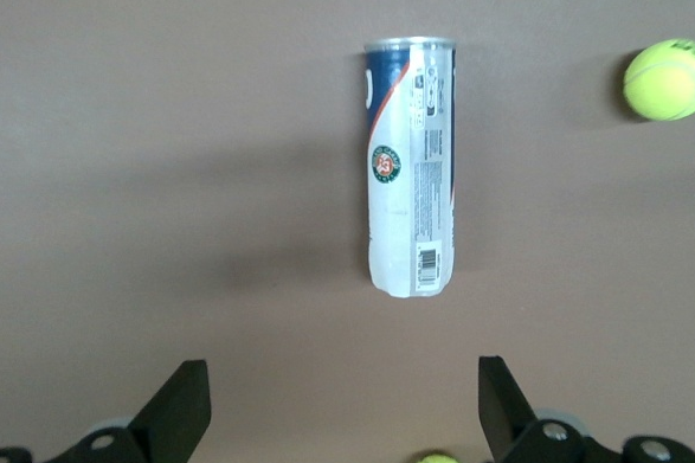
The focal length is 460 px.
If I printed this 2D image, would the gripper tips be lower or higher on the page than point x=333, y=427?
higher
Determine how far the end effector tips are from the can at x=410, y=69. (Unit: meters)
0.236
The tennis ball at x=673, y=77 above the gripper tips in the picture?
yes
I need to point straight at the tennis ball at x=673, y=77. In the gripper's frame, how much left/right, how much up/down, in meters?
0.251 right / 0.132 up
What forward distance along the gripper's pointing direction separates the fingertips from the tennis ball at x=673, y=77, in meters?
0.213
